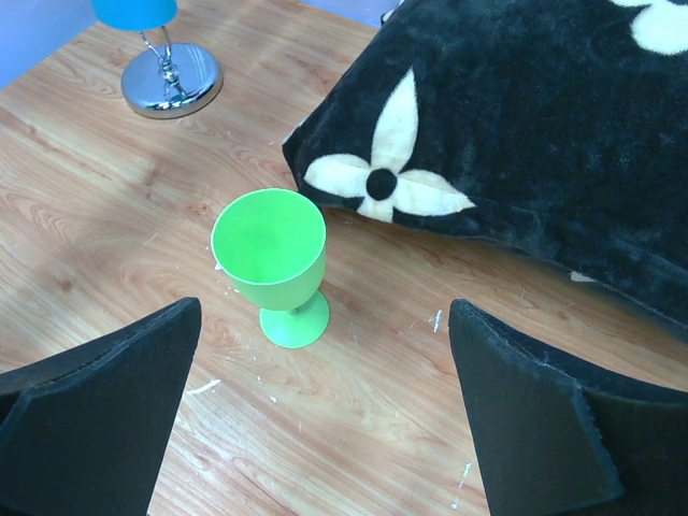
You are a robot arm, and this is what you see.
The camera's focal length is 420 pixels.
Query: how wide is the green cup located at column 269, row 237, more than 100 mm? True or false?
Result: false
